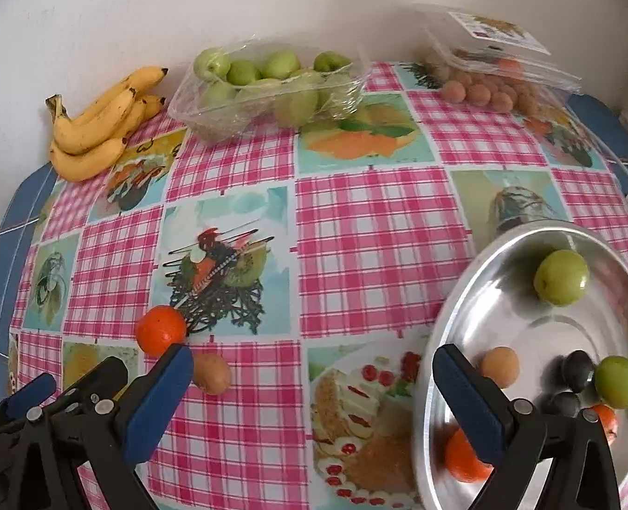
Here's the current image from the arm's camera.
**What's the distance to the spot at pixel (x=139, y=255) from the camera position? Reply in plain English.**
The distance between the lens and the spot at pixel (x=139, y=255) is 0.217 metres.

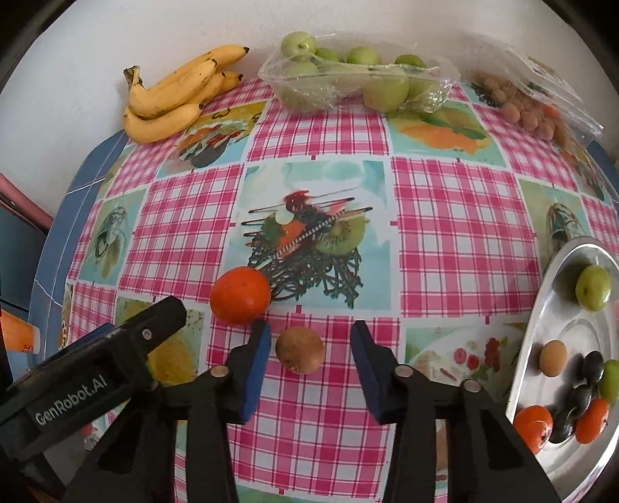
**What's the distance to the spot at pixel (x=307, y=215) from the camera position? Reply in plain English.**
The distance between the lens and the spot at pixel (x=307, y=215) is 0.164 metres.

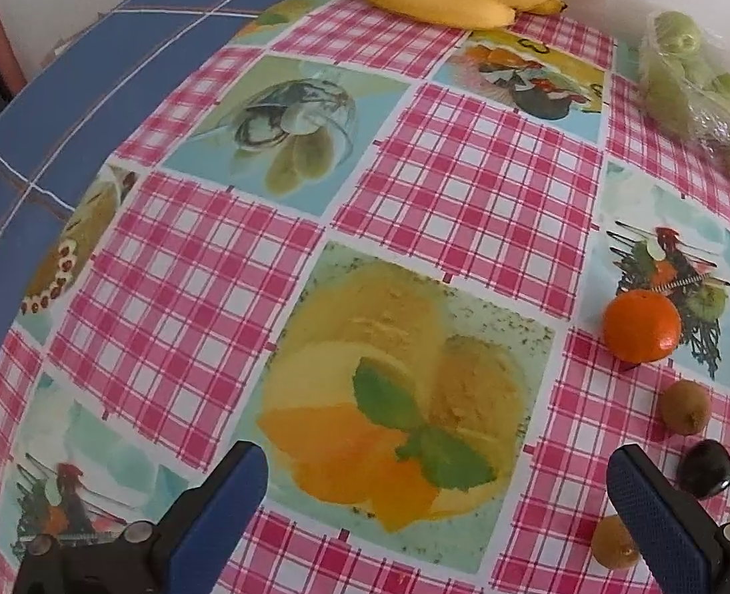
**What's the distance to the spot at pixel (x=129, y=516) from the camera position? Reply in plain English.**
The distance between the lens and the spot at pixel (x=129, y=516) is 0.143 metres.

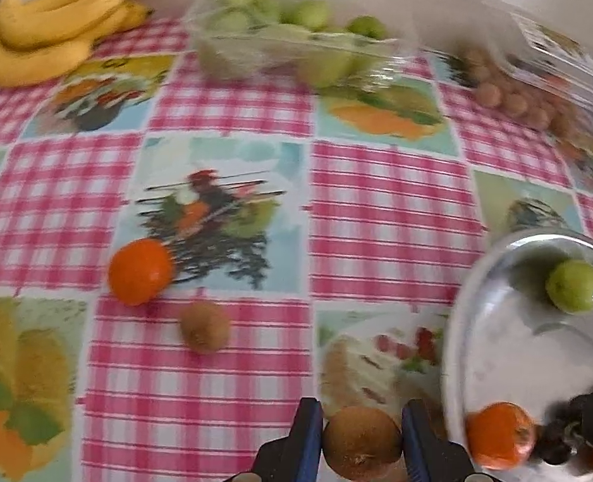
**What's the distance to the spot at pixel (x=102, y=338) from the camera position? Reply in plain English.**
The distance between the lens and the spot at pixel (x=102, y=338) is 0.190 metres.

